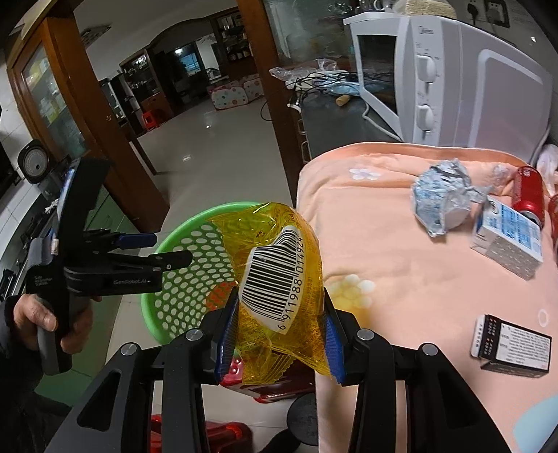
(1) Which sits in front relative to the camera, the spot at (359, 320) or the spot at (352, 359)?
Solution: Checking the spot at (359, 320) against the spot at (352, 359), the one with less depth is the spot at (352, 359).
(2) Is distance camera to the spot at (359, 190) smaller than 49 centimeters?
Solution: yep
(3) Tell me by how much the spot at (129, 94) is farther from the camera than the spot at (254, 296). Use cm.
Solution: Depth-wise, the spot at (129, 94) exceeds the spot at (254, 296) by 348 centimeters.
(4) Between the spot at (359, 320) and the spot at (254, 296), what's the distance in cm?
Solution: Taking depth into account, the spot at (359, 320) and the spot at (254, 296) are 13 centimeters apart.
